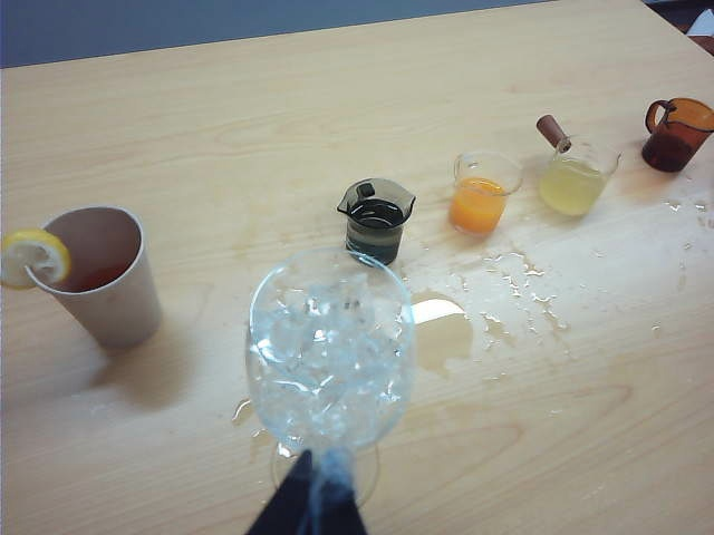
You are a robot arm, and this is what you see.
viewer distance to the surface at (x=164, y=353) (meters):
0.40
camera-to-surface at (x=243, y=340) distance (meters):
0.41
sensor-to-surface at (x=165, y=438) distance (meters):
0.36
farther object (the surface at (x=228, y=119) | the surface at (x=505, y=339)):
surface at (x=228, y=119)
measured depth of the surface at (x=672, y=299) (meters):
0.47
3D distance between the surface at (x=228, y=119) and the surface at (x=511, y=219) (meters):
0.33
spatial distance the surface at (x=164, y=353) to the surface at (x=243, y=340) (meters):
0.06
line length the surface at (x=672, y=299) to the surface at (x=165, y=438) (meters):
0.45
